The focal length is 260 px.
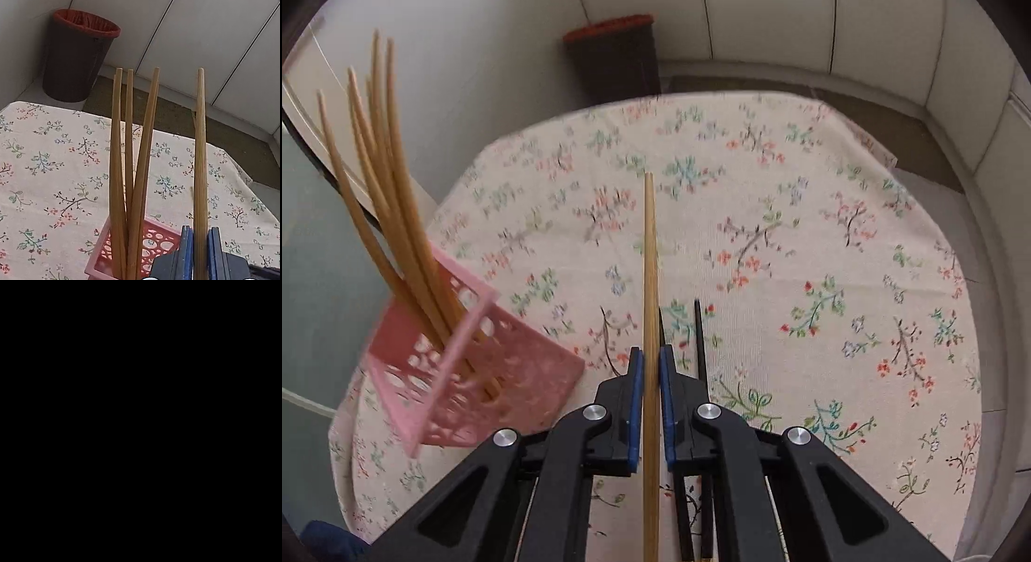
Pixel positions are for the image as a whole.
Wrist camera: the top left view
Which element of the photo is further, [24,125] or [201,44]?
[201,44]

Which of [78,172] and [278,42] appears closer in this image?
[78,172]

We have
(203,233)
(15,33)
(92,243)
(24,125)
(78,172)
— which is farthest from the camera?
(15,33)

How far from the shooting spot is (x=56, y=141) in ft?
1.339

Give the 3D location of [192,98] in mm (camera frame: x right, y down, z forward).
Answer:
(248, -205, 1241)

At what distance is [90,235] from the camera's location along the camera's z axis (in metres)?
0.305

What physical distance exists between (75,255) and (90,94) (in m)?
0.862

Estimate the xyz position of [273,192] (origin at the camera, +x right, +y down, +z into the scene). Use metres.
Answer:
(0.579, 0.227, 1.009)

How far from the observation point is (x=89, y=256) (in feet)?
0.925

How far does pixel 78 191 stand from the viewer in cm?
35.2

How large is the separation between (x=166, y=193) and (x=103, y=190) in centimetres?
10.3

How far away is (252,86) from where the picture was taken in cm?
114.9

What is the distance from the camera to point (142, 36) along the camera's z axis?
106.5 cm

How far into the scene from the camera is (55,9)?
86.1cm

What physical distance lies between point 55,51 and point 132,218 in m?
0.807

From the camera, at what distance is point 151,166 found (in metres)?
0.436

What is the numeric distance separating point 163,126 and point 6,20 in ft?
2.431

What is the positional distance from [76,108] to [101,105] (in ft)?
0.351

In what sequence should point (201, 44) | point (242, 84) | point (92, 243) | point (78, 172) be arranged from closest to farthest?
point (92, 243) → point (78, 172) → point (201, 44) → point (242, 84)

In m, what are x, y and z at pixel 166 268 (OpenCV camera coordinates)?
(0.008, 0.048, 0.089)

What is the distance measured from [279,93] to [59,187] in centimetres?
117.2

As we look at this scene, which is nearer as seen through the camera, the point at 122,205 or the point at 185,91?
the point at 122,205

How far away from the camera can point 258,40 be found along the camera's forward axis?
1012 mm
